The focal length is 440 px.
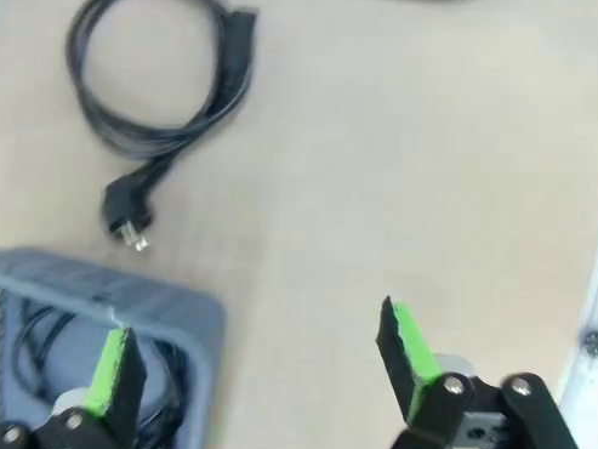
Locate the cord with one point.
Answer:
(34, 339)

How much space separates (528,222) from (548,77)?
127mm

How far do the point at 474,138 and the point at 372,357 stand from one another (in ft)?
0.63

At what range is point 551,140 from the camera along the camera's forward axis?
1.072ft

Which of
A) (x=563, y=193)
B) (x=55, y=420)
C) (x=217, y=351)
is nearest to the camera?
(x=55, y=420)

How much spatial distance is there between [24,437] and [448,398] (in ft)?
0.32

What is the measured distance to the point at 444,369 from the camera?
10.5cm

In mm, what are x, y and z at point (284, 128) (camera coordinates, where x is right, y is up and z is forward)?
(-10, 72, 325)

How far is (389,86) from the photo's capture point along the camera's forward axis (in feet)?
1.06

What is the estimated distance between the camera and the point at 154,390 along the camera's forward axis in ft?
1.10

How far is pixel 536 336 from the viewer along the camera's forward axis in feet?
1.11

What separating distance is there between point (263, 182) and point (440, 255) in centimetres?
14.8

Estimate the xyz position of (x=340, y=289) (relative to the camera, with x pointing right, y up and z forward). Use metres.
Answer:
(0.032, -0.050, 0.334)

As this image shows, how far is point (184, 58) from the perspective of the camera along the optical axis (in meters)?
0.32

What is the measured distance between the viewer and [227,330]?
335mm

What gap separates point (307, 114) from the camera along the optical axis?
1.063 ft

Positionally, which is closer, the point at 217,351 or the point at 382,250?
the point at 217,351

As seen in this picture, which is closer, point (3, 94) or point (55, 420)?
point (55, 420)
